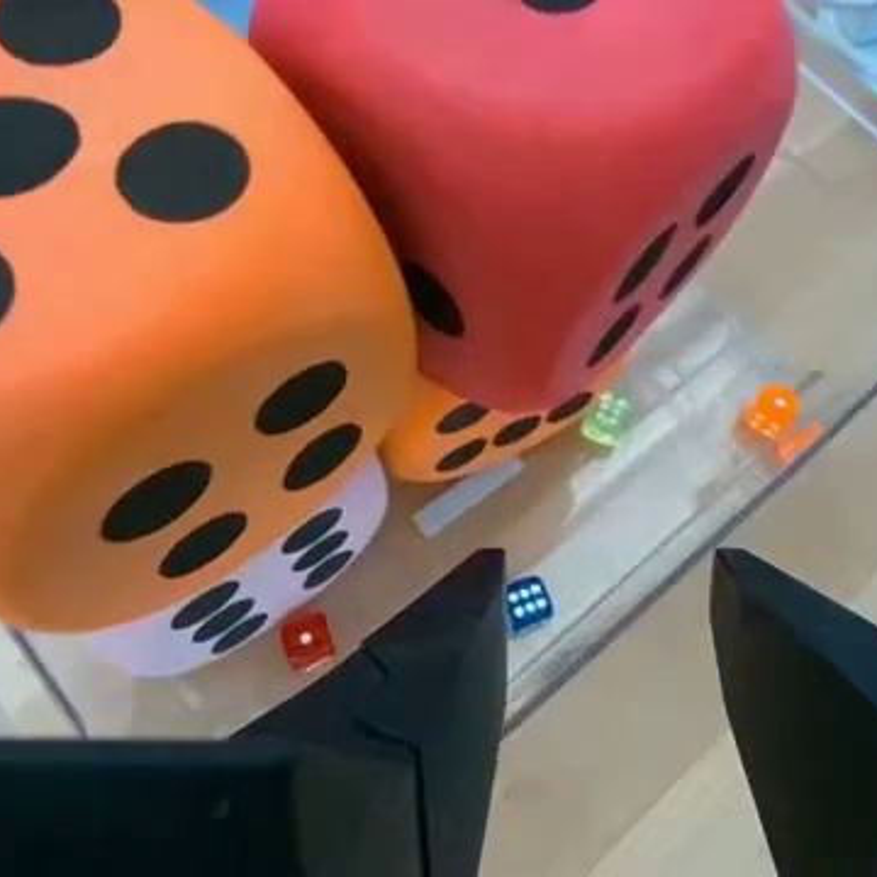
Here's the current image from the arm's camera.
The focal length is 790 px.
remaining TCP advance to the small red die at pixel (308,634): 11 centimetres.
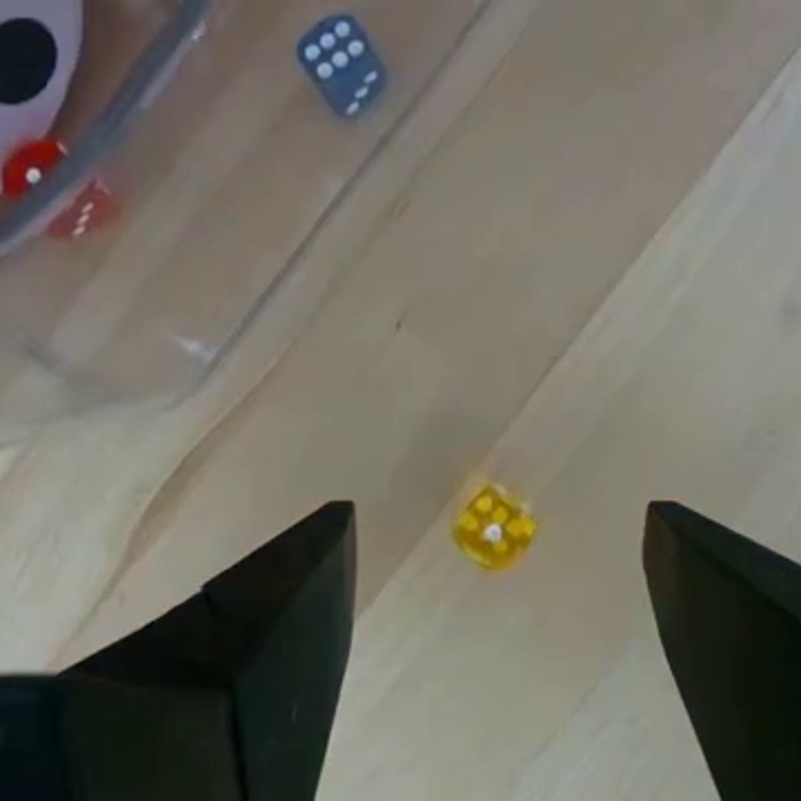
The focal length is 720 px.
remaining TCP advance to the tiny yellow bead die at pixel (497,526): 3 centimetres.
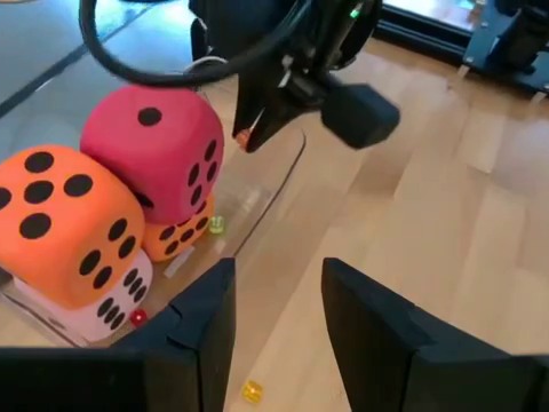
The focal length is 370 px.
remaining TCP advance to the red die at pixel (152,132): 15 centimetres.
